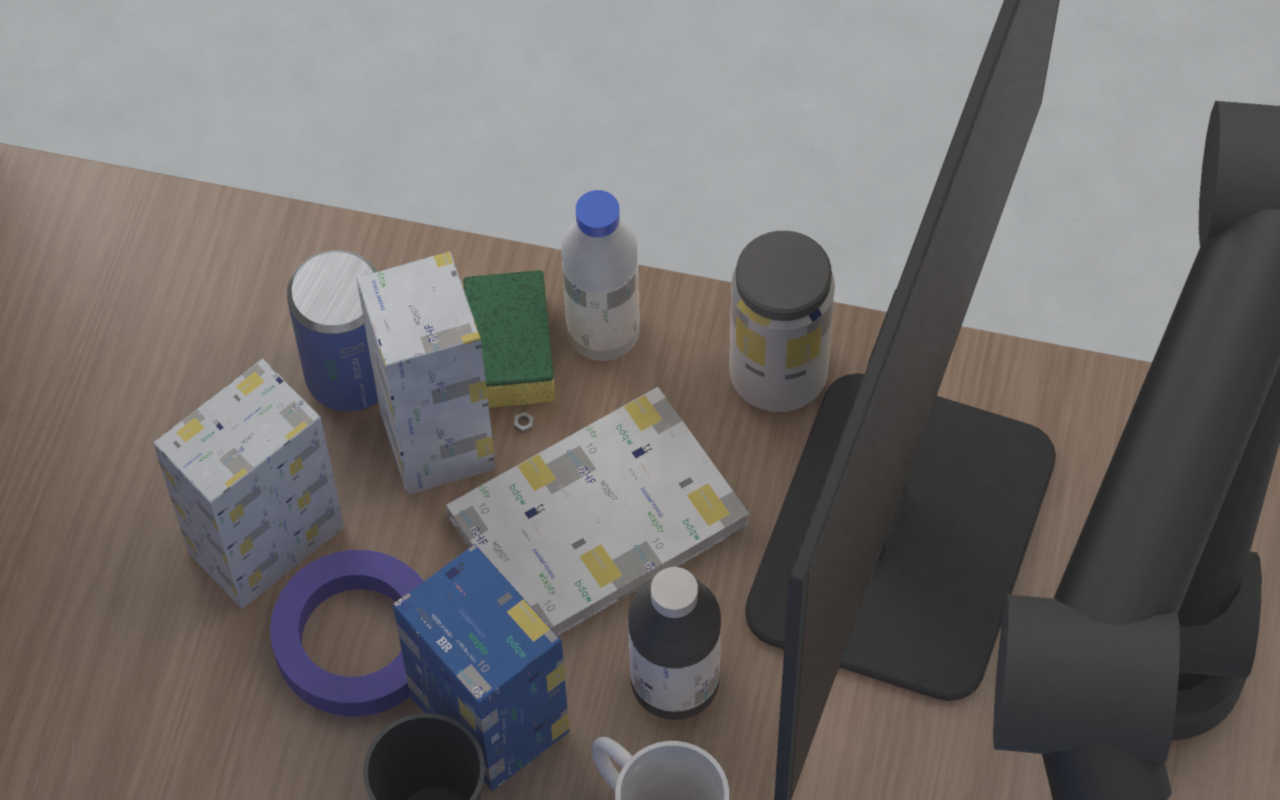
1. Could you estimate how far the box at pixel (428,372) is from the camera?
2.10 m.
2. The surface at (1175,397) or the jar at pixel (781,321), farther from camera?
The jar at pixel (781,321).
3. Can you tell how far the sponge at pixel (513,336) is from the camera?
2.26 m.
